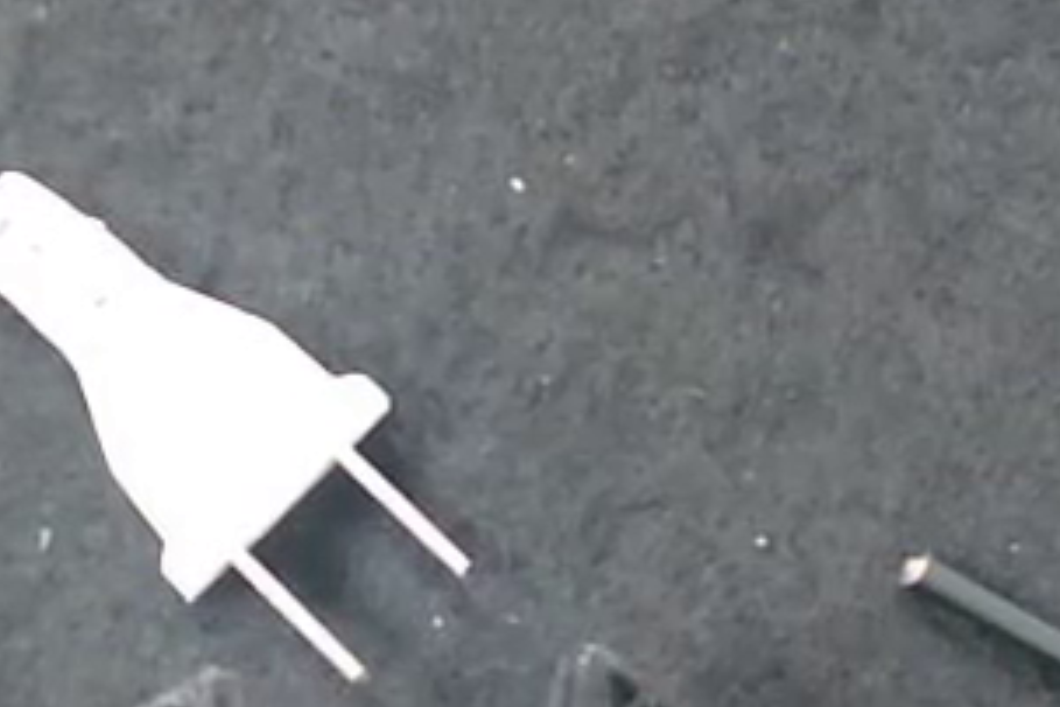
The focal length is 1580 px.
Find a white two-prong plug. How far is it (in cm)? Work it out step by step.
Location: (218, 418)
Edge pixels: (143, 513), (257, 320)
Apparent size = sqrt((257 - 143)^2 + (513 - 320)^2) = 224 px
Real size: about 2.0 cm
Distance from the camera = focal length * real size / apparent size = 1580 * 2.0 / 224 = 14.1 cm
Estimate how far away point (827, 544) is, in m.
0.143
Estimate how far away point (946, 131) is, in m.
0.146
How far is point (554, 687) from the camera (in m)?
0.143
